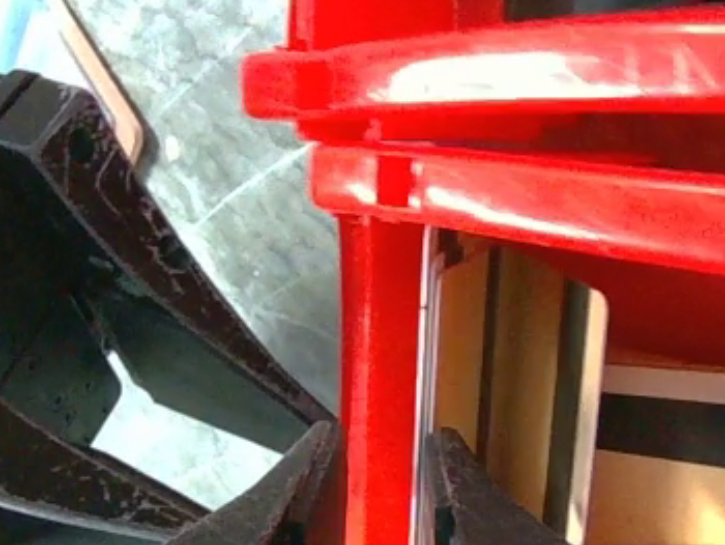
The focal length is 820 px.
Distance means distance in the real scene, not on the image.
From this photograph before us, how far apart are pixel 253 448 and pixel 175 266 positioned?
0.095 metres

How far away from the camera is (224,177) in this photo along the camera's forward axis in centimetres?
26.2

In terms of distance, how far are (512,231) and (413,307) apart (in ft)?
0.213

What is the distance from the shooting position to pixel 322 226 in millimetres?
236

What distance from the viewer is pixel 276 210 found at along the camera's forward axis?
0.248 metres

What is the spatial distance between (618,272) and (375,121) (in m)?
0.076

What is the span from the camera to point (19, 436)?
0.531 ft

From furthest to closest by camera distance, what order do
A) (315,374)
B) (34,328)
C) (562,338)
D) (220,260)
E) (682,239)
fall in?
1. (220,260)
2. (315,374)
3. (34,328)
4. (562,338)
5. (682,239)

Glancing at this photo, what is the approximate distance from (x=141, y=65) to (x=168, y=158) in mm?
33

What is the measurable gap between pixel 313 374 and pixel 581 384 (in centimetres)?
11.4

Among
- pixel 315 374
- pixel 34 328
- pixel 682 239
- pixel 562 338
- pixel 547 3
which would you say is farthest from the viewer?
pixel 315 374

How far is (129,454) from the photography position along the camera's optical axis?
322 millimetres

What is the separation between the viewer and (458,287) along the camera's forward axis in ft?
0.531

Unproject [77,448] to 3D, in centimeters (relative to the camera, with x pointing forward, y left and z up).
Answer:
(17.1, 5.9, -3.7)

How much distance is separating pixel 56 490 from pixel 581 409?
106 mm

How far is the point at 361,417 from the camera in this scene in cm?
16.9

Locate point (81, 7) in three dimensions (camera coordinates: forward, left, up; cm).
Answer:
(30.5, 10.0, 9.4)

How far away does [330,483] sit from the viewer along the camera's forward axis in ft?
0.398

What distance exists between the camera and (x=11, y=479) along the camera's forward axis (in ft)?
0.524

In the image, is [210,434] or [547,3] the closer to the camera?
[547,3]

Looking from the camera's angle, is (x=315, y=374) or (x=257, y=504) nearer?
(x=257, y=504)

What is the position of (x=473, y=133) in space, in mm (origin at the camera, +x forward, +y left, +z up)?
(131, -18, 22)

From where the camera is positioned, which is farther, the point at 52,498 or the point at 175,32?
the point at 175,32
